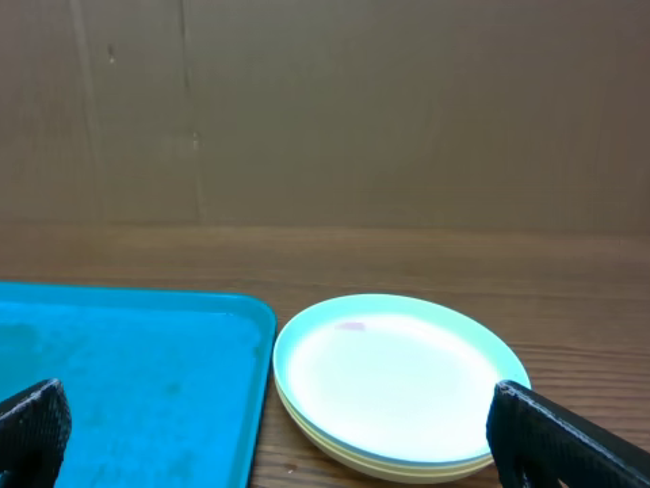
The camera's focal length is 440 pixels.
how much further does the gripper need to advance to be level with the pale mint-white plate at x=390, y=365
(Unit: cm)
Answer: 21.7 cm
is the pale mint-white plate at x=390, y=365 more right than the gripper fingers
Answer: yes
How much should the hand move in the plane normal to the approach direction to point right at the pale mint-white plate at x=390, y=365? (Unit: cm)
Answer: 9.3 cm to the right, 17.2 cm down
